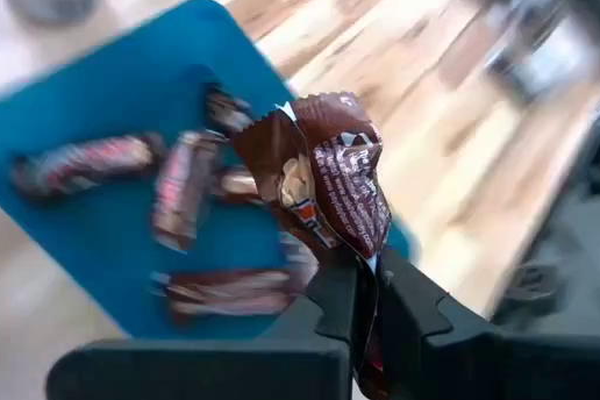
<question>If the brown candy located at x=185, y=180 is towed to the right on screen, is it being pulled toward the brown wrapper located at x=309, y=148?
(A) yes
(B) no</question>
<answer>A</answer>
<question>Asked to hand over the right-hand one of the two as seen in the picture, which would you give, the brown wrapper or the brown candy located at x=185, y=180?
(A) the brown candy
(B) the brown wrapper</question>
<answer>B</answer>
